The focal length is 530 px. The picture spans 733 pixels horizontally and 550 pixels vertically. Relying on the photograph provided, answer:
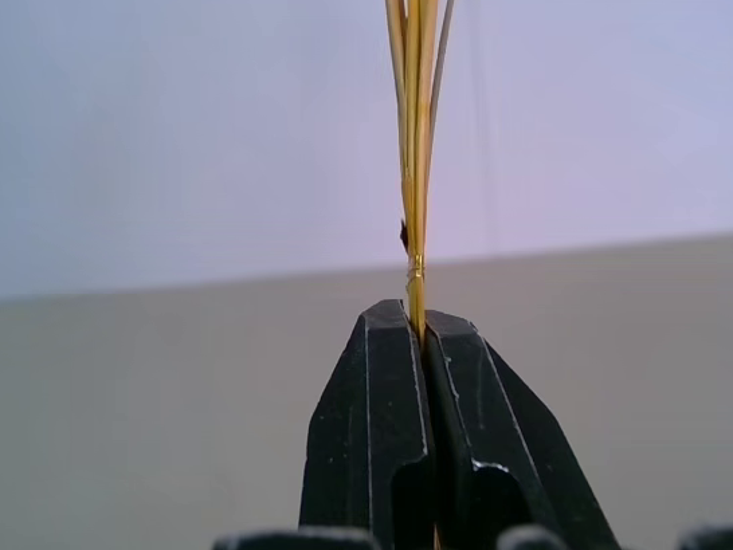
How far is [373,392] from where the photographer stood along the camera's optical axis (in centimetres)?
6.8

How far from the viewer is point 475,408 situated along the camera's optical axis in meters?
0.07

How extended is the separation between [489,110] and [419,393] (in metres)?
0.47

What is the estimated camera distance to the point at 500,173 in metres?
0.53

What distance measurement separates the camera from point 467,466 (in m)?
0.06

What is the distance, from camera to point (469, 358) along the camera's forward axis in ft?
0.24

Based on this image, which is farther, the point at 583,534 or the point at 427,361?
the point at 427,361

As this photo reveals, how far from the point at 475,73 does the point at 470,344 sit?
1.499ft

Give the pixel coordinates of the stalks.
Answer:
(412,110)

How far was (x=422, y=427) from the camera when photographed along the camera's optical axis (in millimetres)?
63

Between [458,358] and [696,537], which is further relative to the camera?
[458,358]

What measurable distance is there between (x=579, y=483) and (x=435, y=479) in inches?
0.65

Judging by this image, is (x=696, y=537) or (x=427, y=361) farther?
(x=427, y=361)

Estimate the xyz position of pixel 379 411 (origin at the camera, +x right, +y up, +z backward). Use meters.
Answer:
(0.002, -0.017, -0.065)

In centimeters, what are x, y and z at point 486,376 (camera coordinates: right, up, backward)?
(1.6, -1.4, -7.1)

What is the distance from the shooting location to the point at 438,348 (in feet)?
0.25

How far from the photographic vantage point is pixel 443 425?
0.219 feet
